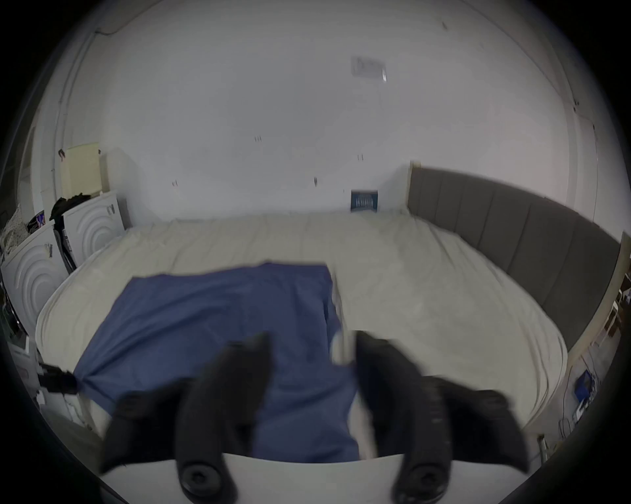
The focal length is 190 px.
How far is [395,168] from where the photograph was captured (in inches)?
41.61

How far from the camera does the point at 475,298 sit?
35.0cm

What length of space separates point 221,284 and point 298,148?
0.906m

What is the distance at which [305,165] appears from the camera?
1.039 m

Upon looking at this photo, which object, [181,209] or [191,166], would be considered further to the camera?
[181,209]

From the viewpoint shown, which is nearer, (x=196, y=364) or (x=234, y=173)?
(x=196, y=364)

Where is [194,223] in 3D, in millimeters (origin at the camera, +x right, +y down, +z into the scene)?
(-721, -172, 947)

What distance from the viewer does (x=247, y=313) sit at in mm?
348

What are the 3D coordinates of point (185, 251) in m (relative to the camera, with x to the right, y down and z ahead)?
(-0.507, -0.005, 0.616)

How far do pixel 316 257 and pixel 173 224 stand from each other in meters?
0.984

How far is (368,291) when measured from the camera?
1.388ft

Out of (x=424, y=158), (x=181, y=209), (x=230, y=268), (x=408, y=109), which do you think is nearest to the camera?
(x=230, y=268)

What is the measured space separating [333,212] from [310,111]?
0.632 metres

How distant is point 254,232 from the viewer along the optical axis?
0.769 metres

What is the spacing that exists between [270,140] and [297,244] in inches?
29.00

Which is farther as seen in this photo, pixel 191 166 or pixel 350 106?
pixel 191 166

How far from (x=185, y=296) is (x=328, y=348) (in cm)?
36.7

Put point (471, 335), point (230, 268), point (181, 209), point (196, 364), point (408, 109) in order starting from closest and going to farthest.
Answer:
point (196, 364)
point (471, 335)
point (230, 268)
point (408, 109)
point (181, 209)

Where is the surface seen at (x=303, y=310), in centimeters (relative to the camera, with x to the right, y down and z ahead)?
(-2.4, 11.5, 35.9)

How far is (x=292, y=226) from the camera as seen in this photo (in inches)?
32.92

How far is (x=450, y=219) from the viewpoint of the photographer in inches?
25.73

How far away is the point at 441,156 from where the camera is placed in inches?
39.58

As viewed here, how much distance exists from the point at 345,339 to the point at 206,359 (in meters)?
0.253
